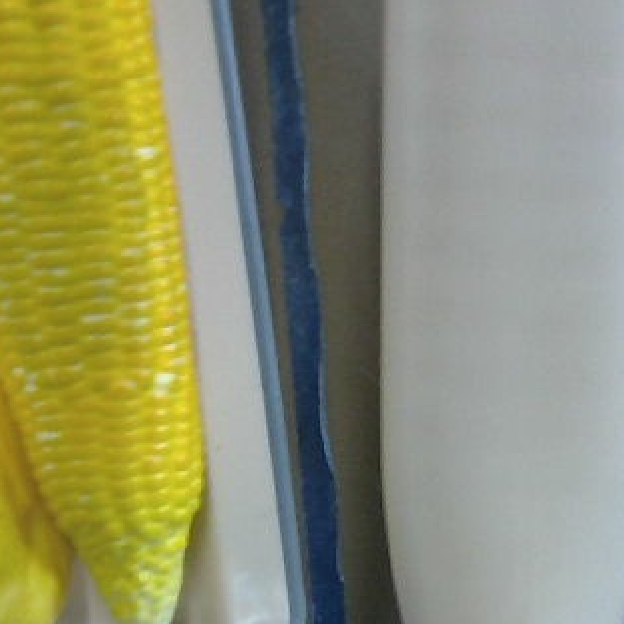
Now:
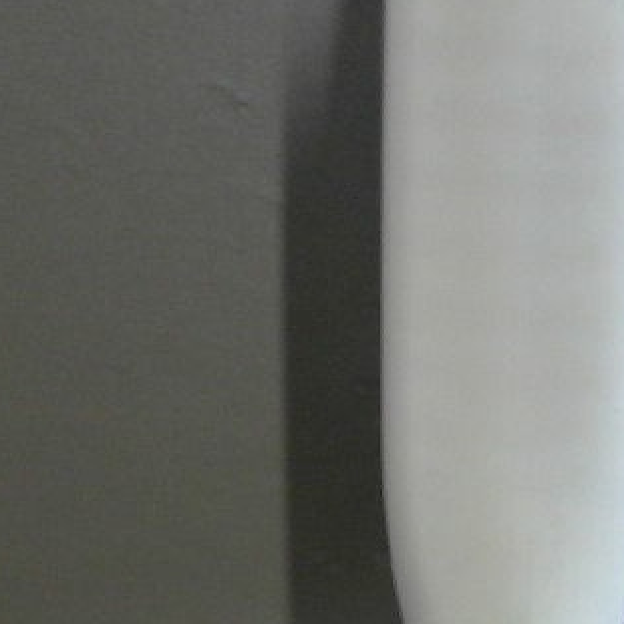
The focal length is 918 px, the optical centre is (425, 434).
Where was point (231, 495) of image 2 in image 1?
out of view
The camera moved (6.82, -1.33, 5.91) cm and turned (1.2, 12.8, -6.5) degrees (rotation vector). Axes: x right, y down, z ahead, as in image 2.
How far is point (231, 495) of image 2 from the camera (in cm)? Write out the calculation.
In image 1: out of view, so can't triangulate
Depth by eye: about 18.7 cm
